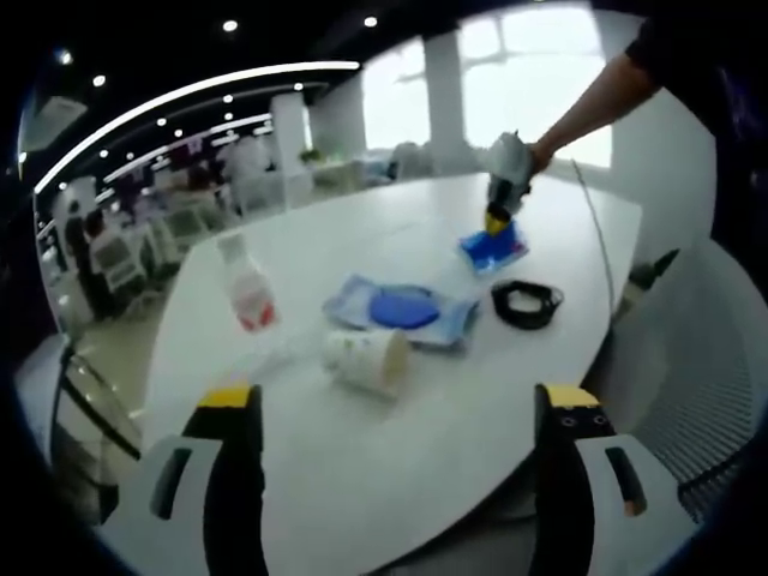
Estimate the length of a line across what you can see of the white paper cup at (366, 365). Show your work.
Actual size: about 5.7 cm
Edges: (366, 331), (366, 388)
Size in the image = 388 - 331 = 57 px
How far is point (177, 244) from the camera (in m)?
1.737
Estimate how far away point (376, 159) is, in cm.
311.7
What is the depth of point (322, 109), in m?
4.940
